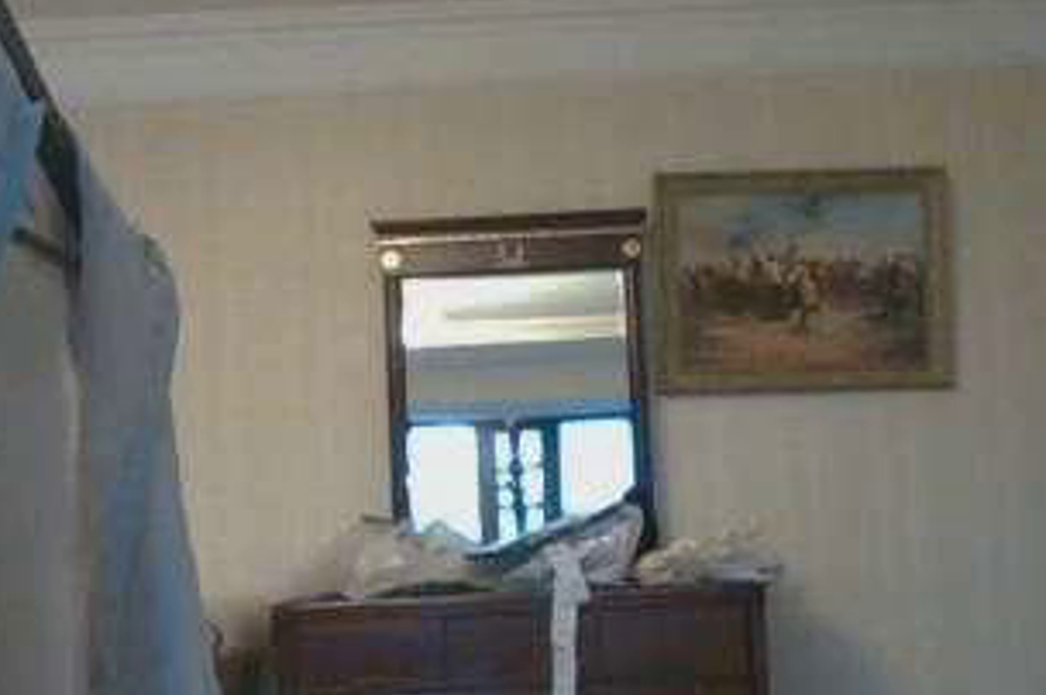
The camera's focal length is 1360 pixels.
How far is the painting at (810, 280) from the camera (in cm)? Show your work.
True size ≈ 81.2 cm
Edges: (660, 283), (952, 278)
Size in pixels = sqrt((952 - 660)^2 + (283 - 278)^2) = 292 px
Depth = focal length * true size / size in pixels = 1360 * 81.2 / 292 = 378.2 cm
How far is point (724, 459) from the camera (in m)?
3.740
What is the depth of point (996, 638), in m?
3.717
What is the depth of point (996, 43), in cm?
379.5
